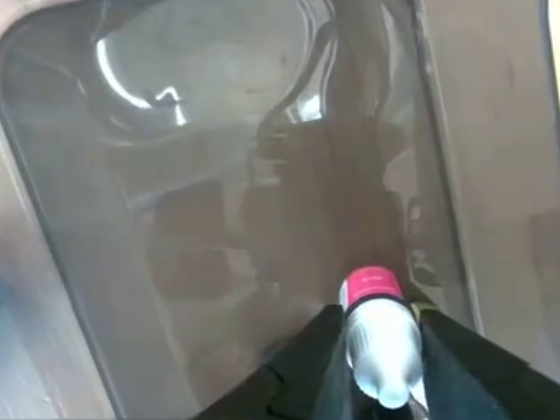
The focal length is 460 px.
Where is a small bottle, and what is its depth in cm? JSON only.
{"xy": [382, 326], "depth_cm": 9.8}
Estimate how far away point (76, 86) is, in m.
0.128
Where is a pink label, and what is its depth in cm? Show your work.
Location: (372, 279)
Edges: (342, 289), (396, 280)
Apparent span = √((396 − 342)² + (289 − 280)²) = 55 px
Actual span ≈ 1.4 cm
Depth = focal length × actual span ÷ apparent span = 460 × 1.4 ÷ 55 = 11.7 cm
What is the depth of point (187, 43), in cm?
12.8
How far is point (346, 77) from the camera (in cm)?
13.3
